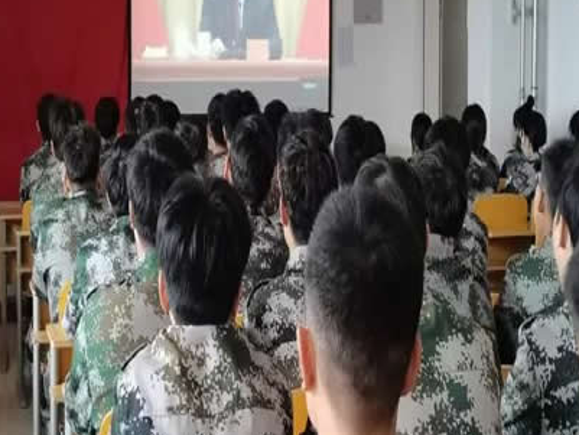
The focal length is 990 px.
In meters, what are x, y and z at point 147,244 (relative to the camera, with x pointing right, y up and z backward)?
(-0.35, -0.07, -2.42)

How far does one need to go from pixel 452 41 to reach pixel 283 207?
505 cm

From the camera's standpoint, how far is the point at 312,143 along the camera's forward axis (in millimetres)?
2767

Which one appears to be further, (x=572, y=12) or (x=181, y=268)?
(x=572, y=12)

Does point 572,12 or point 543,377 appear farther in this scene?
point 572,12

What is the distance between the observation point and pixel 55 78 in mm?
6605

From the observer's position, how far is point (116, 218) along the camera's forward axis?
338cm

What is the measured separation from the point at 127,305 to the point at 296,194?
57 centimetres

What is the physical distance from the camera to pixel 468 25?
6.86 m

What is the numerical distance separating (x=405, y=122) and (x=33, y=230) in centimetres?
424

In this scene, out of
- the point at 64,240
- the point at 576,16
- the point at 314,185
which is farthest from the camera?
the point at 576,16

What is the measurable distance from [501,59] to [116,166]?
3.96 metres

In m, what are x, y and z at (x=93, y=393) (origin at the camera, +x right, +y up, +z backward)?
(-0.45, -0.40, -2.27)

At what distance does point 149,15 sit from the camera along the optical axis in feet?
22.5

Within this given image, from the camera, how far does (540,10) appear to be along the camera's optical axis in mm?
6567

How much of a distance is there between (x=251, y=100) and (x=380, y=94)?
2385mm

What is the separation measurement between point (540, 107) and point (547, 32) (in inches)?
19.7

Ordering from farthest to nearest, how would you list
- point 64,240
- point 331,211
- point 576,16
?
point 576,16 > point 64,240 > point 331,211

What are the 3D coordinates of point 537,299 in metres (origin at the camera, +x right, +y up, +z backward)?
(0.71, -0.23, -2.88)

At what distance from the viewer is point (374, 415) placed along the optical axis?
110cm

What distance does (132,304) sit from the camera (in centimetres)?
227

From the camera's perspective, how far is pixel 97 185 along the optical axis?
374 centimetres
